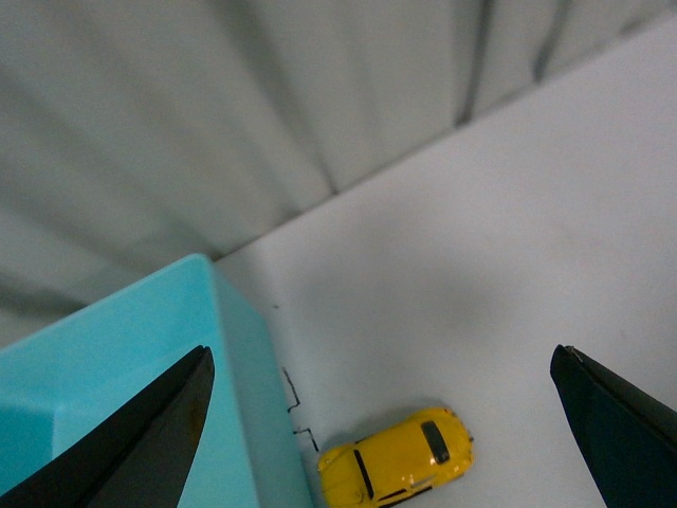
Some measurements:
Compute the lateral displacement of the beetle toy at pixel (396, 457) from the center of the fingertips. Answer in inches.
1.1 inches to the right.
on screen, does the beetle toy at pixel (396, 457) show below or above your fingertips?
Below.
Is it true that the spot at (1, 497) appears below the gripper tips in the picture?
Yes.
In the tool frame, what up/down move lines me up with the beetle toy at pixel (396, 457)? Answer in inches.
6.6 inches down.
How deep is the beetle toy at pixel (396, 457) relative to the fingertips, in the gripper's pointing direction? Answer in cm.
8.7 centimetres.
